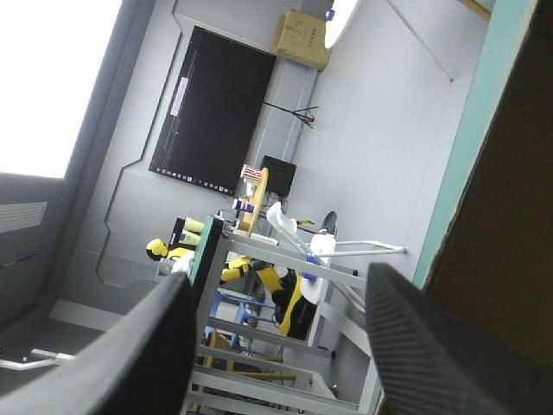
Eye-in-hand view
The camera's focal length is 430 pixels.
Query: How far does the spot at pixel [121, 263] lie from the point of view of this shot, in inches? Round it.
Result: 233
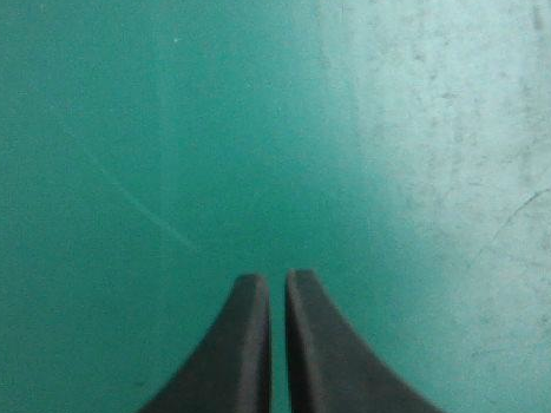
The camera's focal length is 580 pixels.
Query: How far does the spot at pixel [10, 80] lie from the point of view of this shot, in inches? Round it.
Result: 10
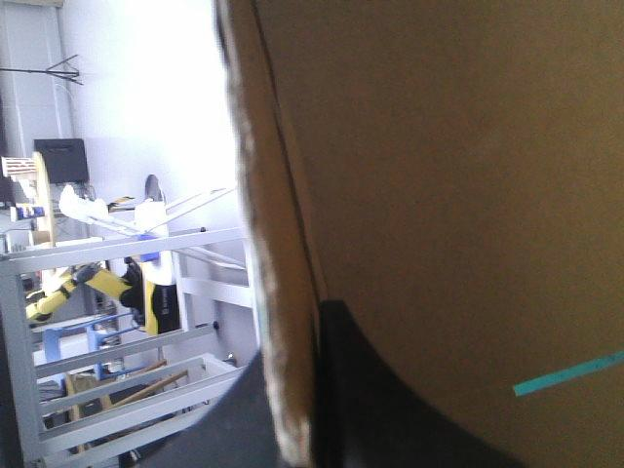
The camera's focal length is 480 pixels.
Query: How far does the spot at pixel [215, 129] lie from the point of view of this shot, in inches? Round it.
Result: 102
